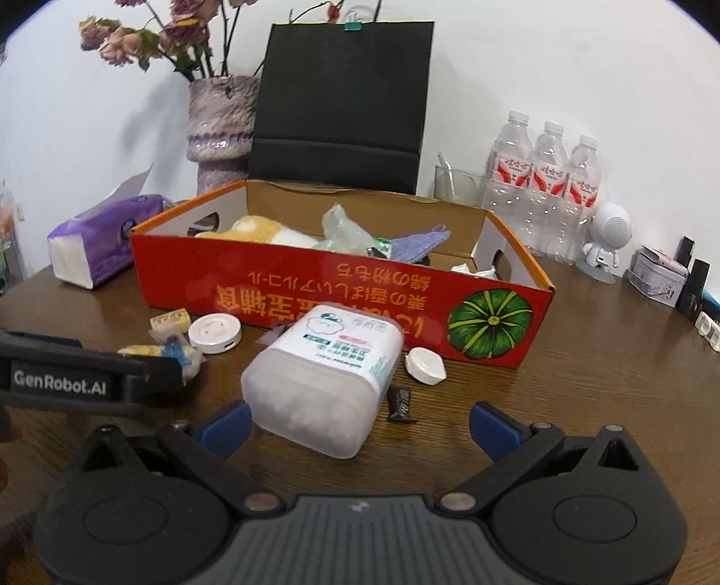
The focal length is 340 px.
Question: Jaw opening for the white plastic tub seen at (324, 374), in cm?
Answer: 6.6 cm

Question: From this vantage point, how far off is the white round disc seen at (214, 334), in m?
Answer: 0.229 m

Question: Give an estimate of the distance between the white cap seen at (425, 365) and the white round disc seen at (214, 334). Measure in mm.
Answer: 152 mm

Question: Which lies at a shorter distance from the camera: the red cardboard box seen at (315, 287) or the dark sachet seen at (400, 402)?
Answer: the dark sachet

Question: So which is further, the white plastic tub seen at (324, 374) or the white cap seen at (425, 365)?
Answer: the white cap

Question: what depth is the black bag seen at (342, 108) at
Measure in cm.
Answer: 40.4 cm

